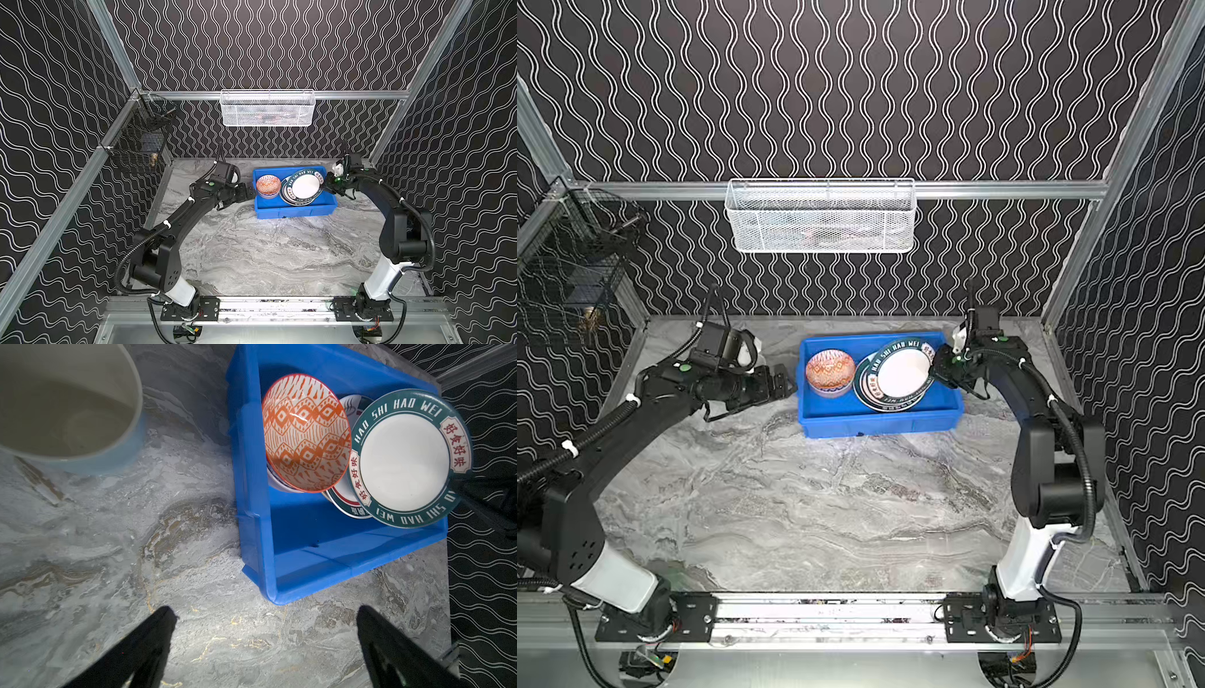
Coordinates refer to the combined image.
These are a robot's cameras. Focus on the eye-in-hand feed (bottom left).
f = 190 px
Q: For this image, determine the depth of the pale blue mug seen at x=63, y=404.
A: 178 mm
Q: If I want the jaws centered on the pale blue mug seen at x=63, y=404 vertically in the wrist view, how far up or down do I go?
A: up: 86 mm
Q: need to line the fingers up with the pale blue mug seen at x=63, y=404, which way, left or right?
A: left
